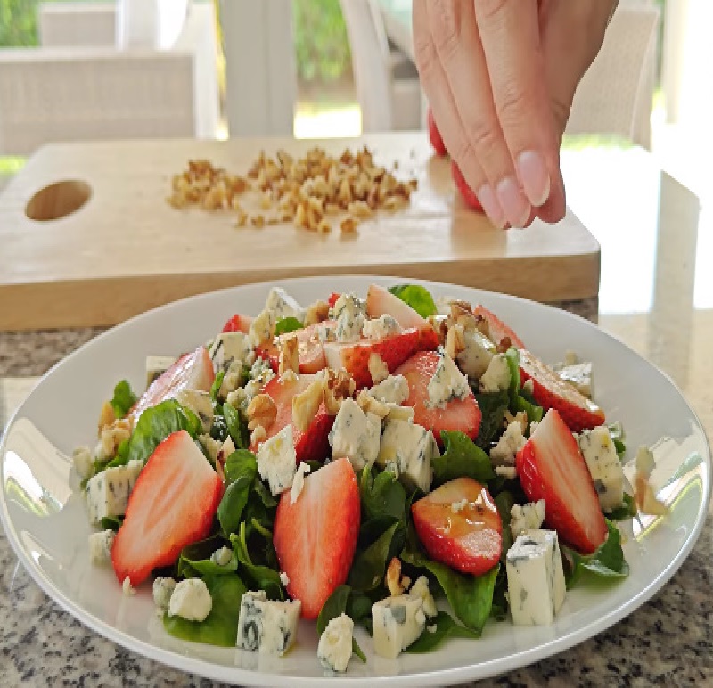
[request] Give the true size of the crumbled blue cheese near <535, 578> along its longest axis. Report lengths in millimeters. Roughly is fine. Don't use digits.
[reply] thirty millimetres
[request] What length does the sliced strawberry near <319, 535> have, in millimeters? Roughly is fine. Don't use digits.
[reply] fifty-two millimetres
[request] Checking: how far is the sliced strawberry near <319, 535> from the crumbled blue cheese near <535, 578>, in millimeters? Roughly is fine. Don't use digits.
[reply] seventy-one millimetres
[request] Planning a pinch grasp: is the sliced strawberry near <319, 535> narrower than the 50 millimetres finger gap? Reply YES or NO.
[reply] YES
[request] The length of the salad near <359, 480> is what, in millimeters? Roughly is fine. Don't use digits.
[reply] one hundred ninety-four millimetres
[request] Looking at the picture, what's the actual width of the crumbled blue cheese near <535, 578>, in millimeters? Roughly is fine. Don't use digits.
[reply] eighteen millimetres
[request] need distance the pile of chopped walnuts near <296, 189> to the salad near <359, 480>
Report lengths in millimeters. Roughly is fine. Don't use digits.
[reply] three hundred ninety-eight millimetres
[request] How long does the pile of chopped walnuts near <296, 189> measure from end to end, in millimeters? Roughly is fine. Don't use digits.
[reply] one hundred thirty-seven millimetres
